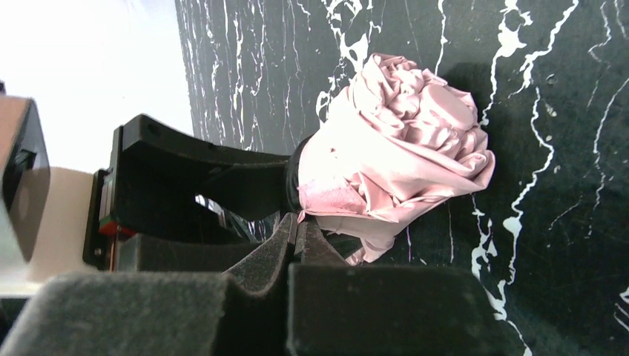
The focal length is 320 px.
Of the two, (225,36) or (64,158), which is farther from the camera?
(64,158)

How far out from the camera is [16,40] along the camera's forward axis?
1.927 ft

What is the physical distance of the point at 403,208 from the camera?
129mm

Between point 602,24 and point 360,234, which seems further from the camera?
point 360,234

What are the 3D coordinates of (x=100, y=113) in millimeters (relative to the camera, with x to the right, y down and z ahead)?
(-463, -147, 688)

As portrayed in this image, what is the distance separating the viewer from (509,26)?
0.114 meters

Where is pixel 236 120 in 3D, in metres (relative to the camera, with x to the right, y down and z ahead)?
(-0.103, -0.080, 0.422)

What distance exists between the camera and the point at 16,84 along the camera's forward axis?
0.605 m

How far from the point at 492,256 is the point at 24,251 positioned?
173mm

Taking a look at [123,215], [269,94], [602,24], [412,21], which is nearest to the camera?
[602,24]

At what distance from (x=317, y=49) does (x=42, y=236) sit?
0.187 m

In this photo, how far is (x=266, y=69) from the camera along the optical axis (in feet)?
1.010

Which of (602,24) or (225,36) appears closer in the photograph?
(602,24)

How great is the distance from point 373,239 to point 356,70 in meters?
0.100

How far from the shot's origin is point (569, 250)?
111 mm

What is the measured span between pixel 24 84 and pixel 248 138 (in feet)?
1.771

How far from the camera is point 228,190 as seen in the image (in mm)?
188

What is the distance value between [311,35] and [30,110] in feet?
0.563

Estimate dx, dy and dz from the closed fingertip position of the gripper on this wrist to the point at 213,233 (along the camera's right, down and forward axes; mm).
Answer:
(-50, 12, 33)

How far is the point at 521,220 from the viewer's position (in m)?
0.124

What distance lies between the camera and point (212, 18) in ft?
1.418

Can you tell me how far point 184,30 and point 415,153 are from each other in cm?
64.5

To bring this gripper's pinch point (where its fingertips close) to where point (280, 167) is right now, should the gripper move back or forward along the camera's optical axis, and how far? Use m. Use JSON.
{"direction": "forward", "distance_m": 0.037}

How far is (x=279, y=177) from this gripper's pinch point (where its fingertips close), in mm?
48

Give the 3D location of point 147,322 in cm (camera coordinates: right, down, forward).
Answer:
(-1.6, 1.4, 3.0)

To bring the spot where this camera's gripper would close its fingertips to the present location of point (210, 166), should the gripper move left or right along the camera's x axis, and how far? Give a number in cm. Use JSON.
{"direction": "left", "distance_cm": 4.8}

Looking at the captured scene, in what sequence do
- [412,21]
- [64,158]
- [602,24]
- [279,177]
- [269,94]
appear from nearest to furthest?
[602,24] → [412,21] → [279,177] → [269,94] → [64,158]
